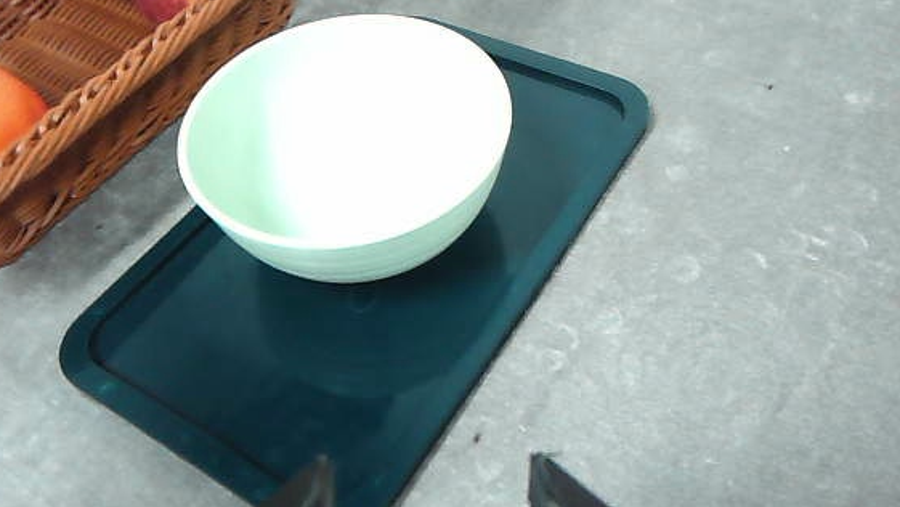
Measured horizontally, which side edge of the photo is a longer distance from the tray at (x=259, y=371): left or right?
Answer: right
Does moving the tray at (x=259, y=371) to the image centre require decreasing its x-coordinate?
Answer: no
